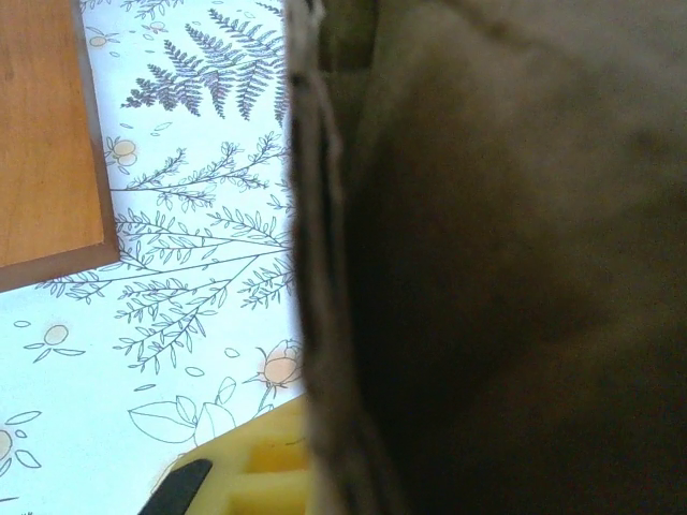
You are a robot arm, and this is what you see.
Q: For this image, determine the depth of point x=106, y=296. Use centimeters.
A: From where the picture was taken, point x=106, y=296 is about 17.4 cm away.
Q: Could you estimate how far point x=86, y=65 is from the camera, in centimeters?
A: From the lens, point x=86, y=65 is about 21.7 cm away.
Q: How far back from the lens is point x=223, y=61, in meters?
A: In this image, the depth of point x=223, y=61 is roughly 0.238 m.
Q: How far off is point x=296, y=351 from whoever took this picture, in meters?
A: The distance between the lens and point x=296, y=351 is 0.172 m.
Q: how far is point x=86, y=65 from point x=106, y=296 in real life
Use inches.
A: The 3D distance between point x=106, y=296 and point x=86, y=65 comes to 5.1 in.
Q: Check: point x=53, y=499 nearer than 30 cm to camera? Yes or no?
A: yes
